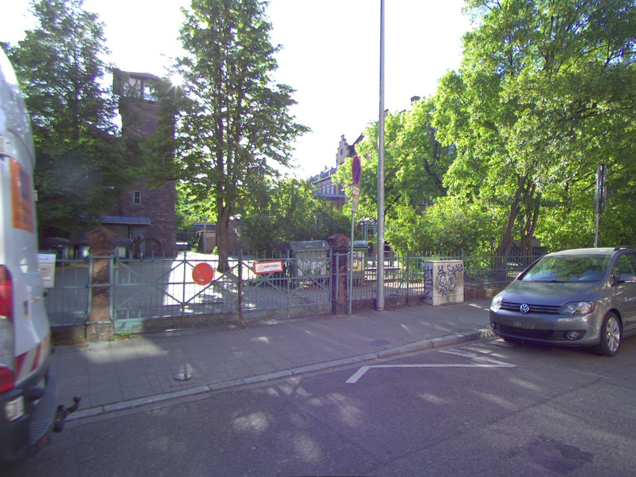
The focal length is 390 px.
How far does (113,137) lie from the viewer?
2111cm

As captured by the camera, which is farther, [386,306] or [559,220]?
[559,220]

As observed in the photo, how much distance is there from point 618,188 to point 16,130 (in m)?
20.4

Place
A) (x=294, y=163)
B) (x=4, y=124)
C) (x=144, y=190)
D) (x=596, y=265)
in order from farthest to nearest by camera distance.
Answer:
(x=144, y=190) → (x=294, y=163) → (x=596, y=265) → (x=4, y=124)

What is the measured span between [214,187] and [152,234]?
1643cm

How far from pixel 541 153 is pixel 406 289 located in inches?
181

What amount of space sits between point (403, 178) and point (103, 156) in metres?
26.5

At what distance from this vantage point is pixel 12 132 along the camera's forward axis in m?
2.57

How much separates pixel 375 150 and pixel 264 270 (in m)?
3.65

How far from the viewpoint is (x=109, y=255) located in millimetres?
6074

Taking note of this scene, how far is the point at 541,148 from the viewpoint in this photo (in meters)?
9.34

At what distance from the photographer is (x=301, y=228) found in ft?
47.1

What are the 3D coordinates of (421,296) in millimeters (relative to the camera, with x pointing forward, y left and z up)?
(9557, -2566, -1386)

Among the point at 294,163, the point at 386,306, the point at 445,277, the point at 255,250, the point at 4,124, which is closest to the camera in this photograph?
the point at 4,124

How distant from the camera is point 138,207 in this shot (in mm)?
33566

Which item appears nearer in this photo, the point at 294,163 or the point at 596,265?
the point at 596,265

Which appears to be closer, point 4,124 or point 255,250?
point 4,124

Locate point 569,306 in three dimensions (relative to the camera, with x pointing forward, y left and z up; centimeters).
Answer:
(559, -369, -96)

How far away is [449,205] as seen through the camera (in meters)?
15.8

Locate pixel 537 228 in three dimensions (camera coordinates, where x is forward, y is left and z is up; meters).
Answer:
(14.35, -8.23, 0.36)

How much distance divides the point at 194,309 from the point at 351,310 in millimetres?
3346

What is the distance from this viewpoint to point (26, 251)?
2.97 meters

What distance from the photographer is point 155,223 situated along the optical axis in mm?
34142
